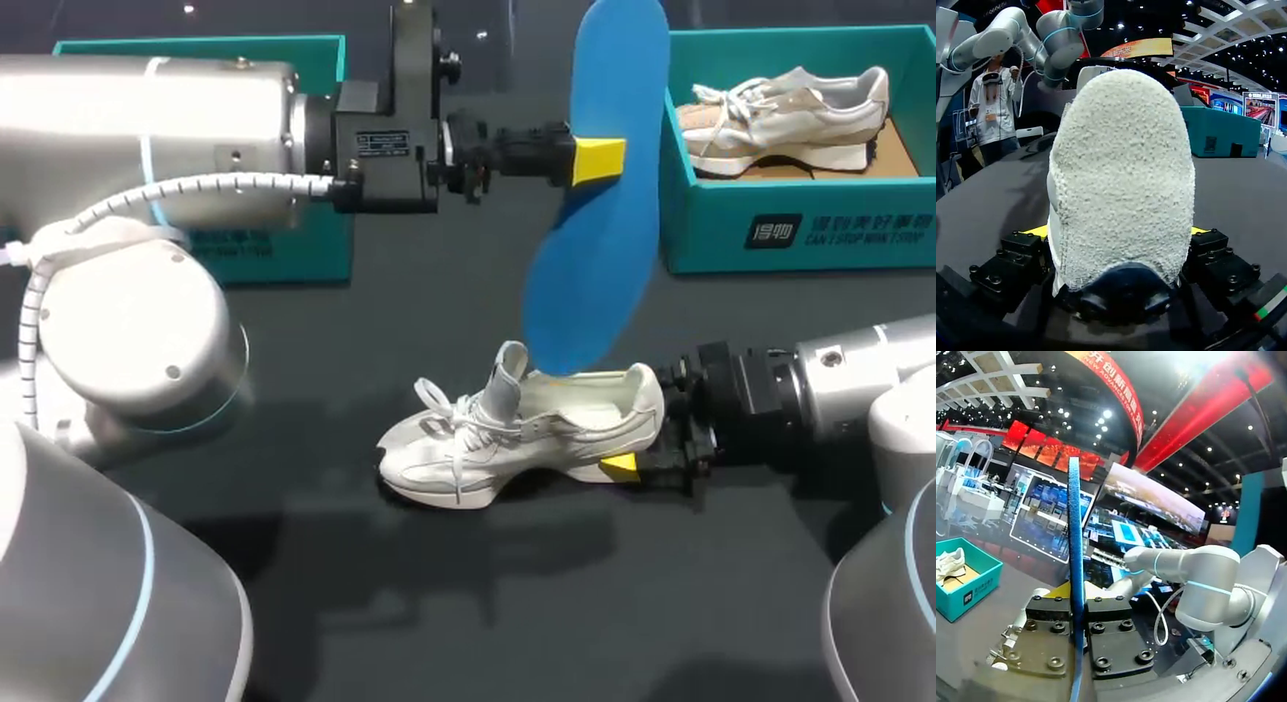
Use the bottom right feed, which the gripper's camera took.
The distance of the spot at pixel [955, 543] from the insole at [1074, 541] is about 0.83 m.
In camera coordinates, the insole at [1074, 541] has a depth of 0.09 m.
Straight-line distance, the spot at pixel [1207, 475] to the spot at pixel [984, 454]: 8.90 m.
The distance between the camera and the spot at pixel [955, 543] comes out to 0.47 m.
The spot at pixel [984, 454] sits 3.91 m from the camera.
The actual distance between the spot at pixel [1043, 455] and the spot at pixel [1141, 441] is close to 4.13 m.
